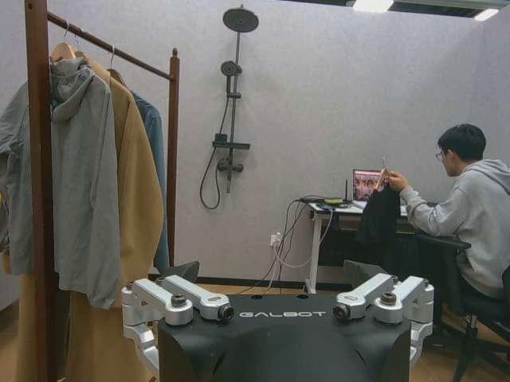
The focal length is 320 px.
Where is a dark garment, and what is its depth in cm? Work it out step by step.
Location: (378, 230)
Opposite edges: (373, 244), (389, 187)
Apparent size = √((389 − 373)² + (244 − 187)²) = 59 px
Actual size ≈ 30.8 cm
Depth = focal length × actual size / apparent size = 320 × 30.8 / 59 = 167.1 cm
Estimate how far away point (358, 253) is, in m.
2.271
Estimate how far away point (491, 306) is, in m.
1.379
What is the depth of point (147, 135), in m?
1.066
